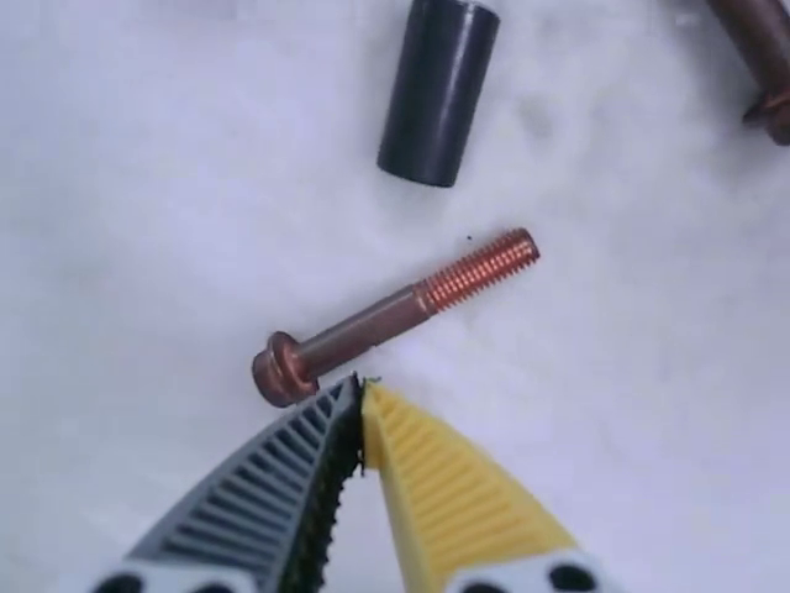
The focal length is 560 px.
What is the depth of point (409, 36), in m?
0.107
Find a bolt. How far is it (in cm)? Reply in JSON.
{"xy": [395, 310], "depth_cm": 13.6}
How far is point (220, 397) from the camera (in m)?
0.152
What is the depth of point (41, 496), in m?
0.167
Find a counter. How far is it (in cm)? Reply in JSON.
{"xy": [149, 148], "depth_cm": 13.1}
